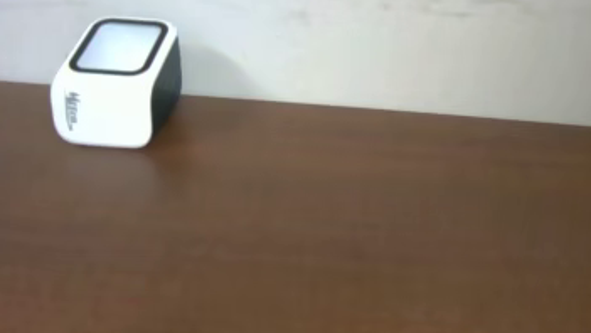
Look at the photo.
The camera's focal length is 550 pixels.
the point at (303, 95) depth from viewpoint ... 63 cm.
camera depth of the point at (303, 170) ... 50 cm.
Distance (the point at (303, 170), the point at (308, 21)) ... 19 cm.
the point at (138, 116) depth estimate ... 52 cm.
